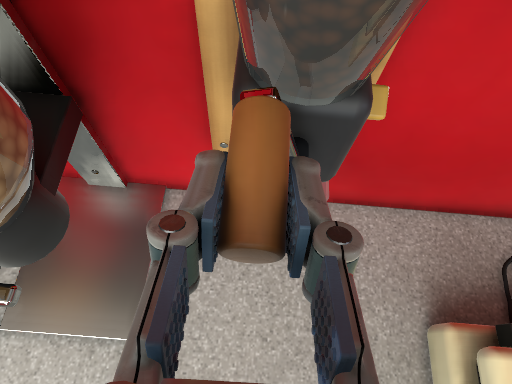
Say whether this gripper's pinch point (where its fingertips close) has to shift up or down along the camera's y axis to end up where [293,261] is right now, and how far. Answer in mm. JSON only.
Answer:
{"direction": "down", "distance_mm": 20}

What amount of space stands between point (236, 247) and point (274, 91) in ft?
0.213

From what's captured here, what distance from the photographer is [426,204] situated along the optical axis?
1.812ft

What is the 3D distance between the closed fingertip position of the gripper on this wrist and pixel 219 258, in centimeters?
39.6

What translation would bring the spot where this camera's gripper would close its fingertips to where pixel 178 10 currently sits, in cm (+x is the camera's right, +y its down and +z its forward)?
(-5.9, -14.1, 12.7)

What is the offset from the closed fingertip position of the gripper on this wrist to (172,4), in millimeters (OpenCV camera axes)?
(-62, -143, 123)

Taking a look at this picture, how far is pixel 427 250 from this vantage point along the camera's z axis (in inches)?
21.19

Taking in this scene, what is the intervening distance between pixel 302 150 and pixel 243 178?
9.4 cm

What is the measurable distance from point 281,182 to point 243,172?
0.046ft

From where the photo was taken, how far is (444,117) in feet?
1.165

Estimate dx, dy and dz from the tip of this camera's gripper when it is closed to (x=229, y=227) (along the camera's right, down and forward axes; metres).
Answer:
(-0.009, 0.009, -0.023)

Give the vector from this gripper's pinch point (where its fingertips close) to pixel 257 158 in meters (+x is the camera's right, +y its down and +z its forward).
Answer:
(0.001, -0.014, -0.015)

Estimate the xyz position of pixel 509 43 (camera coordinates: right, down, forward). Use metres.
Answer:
(0.197, -0.115, 0.269)

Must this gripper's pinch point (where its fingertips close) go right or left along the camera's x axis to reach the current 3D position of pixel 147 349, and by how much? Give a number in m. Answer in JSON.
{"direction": "left", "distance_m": 0.023}

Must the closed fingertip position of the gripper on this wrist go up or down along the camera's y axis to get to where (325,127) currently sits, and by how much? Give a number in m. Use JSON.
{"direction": "up", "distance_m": 0.040}

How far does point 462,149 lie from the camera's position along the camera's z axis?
0.405 meters

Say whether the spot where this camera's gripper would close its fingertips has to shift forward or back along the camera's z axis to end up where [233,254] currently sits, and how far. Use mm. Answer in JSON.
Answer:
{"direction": "back", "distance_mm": 18}

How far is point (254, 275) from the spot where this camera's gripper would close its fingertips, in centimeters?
39.2

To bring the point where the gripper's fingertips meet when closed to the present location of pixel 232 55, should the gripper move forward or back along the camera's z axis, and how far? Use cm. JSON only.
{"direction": "forward", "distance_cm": 14.2}

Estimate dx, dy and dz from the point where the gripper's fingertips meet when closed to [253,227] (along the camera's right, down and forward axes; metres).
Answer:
(-0.001, 0.009, -0.025)
